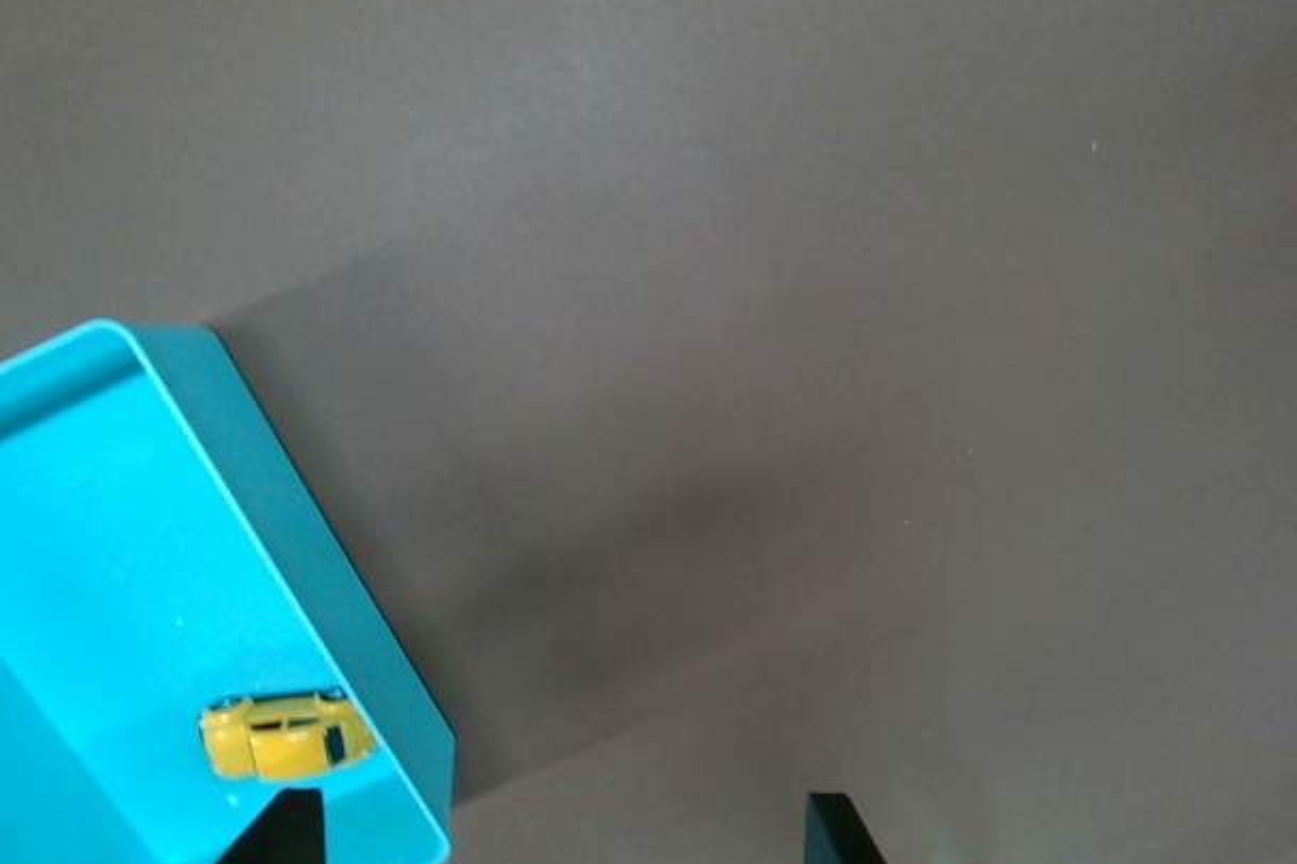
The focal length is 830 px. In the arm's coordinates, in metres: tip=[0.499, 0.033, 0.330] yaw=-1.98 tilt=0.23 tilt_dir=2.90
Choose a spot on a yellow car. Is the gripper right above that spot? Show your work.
Yellow car: at (299, 732)
Spot straight below the gripper: (580, 425)
Gap right in the image ≈ -0.170 m
Gap up in the image ≈ -0.169 m
Image right, in the arm's axes = (cos(yaw), sin(yaw)) = (cos(-1.98), sin(-1.98)) = (-0.398, -0.917)
Image up, in the arm's axes = (-sin(yaw), cos(yaw)) = (0.917, -0.398)
Move = gap right × image right + gap up × image up = -0.170 × (-0.398, -0.917) + (-0.169) × (0.917, -0.398) = (-0.087, 0.223) m
New position = tip + move = (0.499, 0.033) + (-0.087, 0.223) = (0.412, 0.256) m
Length of the move = √((-0.087)² + 0.223²) = 0.239 m
Lined up (within 0.02 m)? 0.239 ≥ 0.02, so no
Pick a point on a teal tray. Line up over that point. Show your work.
Teal tray: at (137, 562)
Spot straight below the gripper: (580, 425)
Gap right in the image ≈ -0.263 m
Gap up in the image ≈ -0.073 m
Image right, in the arm's axes = (cos(yaw), sin(yaw)) = (cos(-1.98), sin(-1.98)) = (-0.398, -0.917)
Image up, in the arm's axes = (-sin(yaw), cos(yaw)) = (0.917, -0.398)
Move = gap right × image right + gap up × image up = -0.263 × (-0.398, -0.917) + (-0.073) × (0.917, -0.398) = (0.038, 0.270) m
New position = tip + move = (0.499, 0.033) + (0.038, 0.270) = (0.537, 0.303) m
Length of the move = √(0.038² + 0.270²) = 0.273 m
Lined up before moving (within 0.02 m)? 0.273 ≥ 0.02, so no
